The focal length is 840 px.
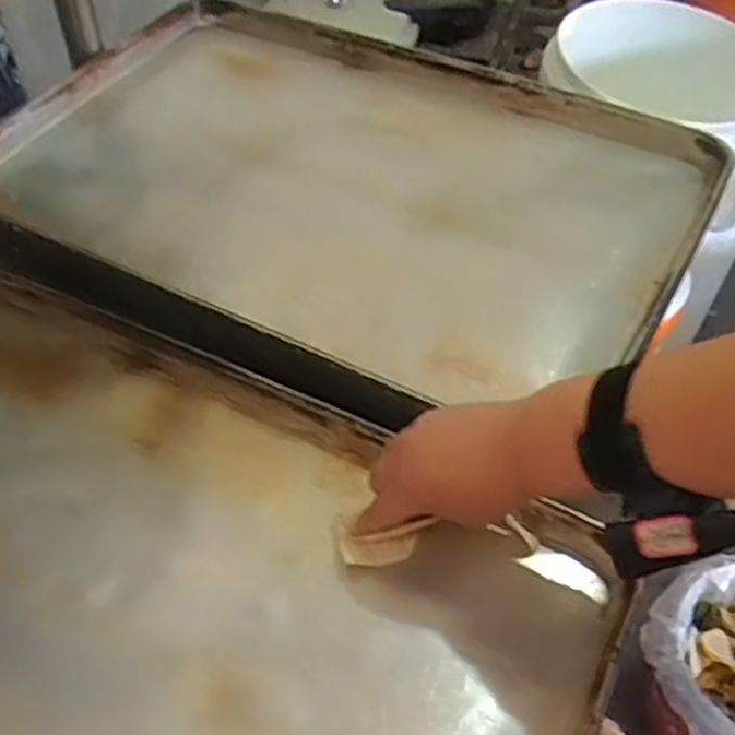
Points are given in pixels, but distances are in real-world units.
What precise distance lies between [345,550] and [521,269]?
0.901 ft

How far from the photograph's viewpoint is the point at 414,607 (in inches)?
20.57

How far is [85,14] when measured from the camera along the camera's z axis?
834mm

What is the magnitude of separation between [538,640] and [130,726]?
0.816 ft

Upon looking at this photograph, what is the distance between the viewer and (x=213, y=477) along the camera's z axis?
1.906 feet

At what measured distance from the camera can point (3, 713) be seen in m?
0.48

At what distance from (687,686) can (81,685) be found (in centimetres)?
81.9

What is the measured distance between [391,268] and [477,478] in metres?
0.25

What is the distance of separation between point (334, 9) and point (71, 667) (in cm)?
123.2

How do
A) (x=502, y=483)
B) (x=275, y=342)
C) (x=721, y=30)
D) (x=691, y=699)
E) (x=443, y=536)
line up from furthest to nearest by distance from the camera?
(x=721, y=30) > (x=691, y=699) > (x=275, y=342) > (x=443, y=536) > (x=502, y=483)

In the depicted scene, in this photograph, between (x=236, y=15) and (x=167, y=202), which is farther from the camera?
(x=236, y=15)

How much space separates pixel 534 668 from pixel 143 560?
25.7cm

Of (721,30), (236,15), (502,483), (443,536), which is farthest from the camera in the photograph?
(721,30)

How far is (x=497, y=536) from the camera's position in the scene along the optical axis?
1.760ft

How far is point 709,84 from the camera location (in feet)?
4.14

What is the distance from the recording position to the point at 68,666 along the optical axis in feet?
1.64

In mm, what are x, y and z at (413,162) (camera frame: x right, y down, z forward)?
(41, -183, 756)

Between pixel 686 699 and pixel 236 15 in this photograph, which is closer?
pixel 236 15

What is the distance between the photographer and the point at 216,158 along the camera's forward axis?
0.77 m

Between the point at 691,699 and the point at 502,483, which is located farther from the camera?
the point at 691,699

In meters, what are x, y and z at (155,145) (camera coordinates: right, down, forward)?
(-0.206, -0.215, 0.824)

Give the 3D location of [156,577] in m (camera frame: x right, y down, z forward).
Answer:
(-0.135, 0.135, 0.533)

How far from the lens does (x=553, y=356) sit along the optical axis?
2.031 ft
